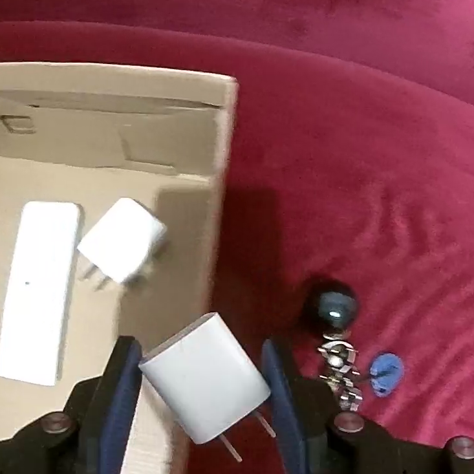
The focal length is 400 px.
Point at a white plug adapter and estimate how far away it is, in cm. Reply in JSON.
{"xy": [123, 249], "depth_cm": 26.3}
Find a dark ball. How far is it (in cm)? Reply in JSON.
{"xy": [330, 307], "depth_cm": 24.3}
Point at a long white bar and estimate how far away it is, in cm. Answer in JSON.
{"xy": [39, 294], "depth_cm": 26.0}
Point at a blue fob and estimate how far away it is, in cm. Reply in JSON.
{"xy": [385, 368], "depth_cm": 26.4}
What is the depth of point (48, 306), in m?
0.259
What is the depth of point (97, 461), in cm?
6.6
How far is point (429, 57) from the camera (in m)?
0.343
